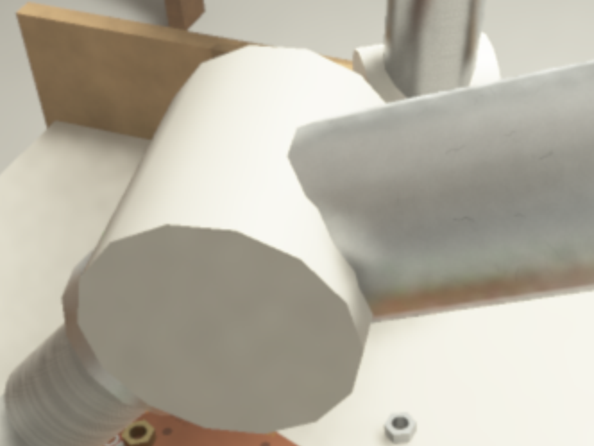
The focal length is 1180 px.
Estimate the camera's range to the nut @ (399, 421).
80.2 centimetres.

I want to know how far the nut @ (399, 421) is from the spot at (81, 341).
40.8 centimetres.

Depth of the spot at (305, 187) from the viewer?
37.6 centimetres.

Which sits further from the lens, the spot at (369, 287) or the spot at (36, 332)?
The spot at (36, 332).

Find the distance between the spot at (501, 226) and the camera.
34.8 centimetres.

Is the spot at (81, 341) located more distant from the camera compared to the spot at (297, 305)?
Yes.

